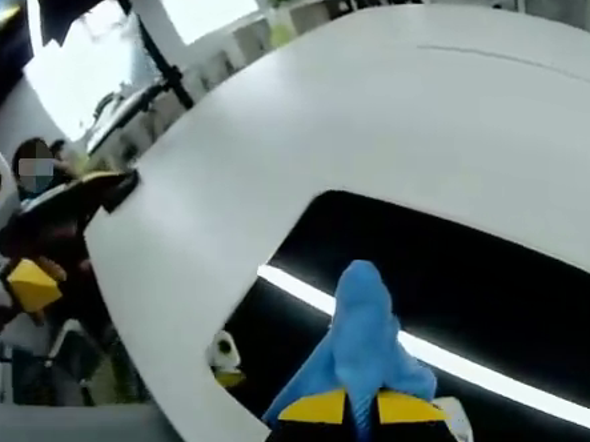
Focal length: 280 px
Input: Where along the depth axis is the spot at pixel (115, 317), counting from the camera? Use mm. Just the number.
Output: 256
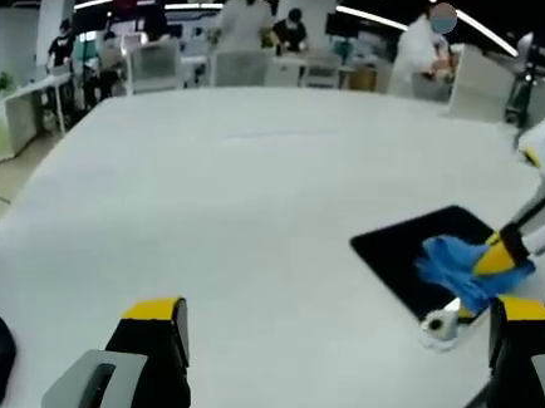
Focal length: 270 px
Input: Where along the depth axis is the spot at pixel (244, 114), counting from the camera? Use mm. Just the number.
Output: 725
